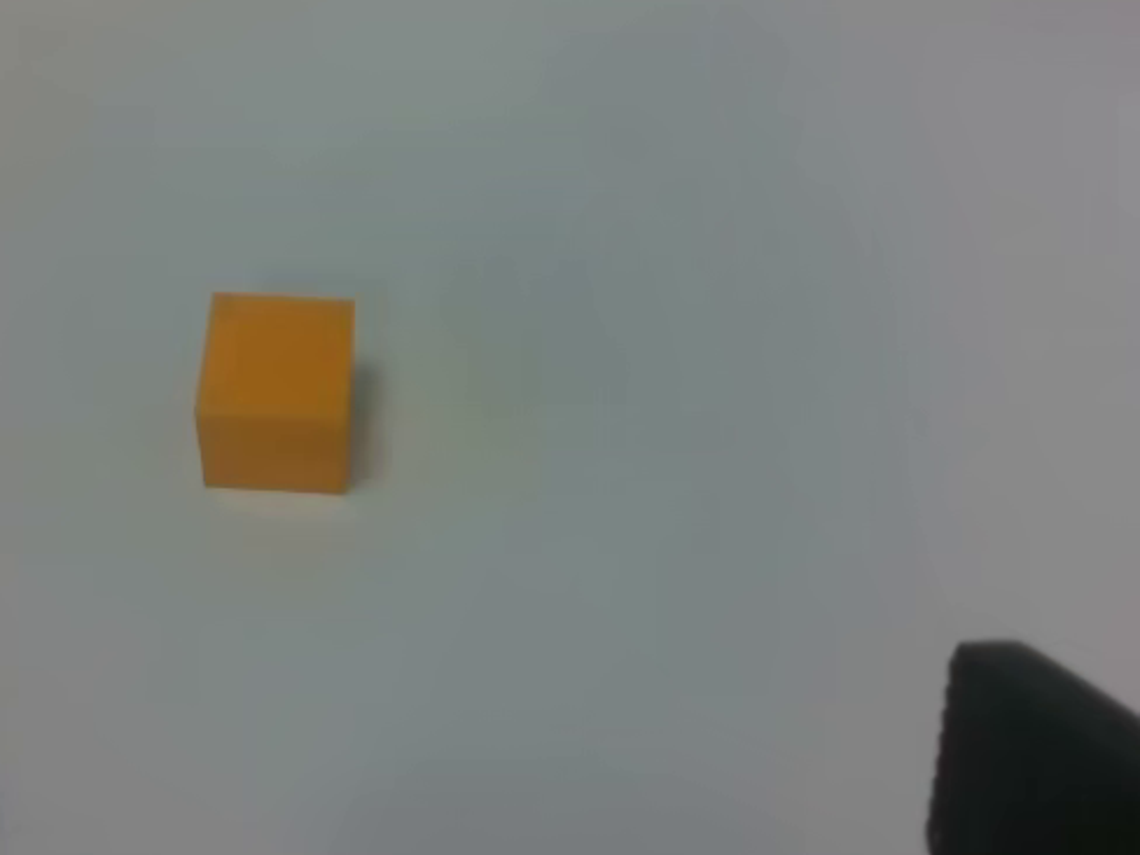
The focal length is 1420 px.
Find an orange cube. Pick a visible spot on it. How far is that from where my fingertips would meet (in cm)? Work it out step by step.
Where the fingertips would meet: at (426, 723), depth ≈ 12.0 cm
Orange cube: at (276, 391), depth ≈ 37.8 cm
Ahead = object depth - fingertip depth = 37.8 - 12.0 = 25.8 cm
Right of the fingertips ≈ -3.5 cm
Down from the fingertips ≈ -2.4 cm
Straight-line distance = √(ahead² + right² + down²) = √(25.8² + (-3.5)² + (-2.4)²) = 26.1 cm
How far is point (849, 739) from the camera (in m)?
0.367
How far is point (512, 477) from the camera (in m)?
0.409
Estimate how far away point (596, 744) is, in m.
0.362
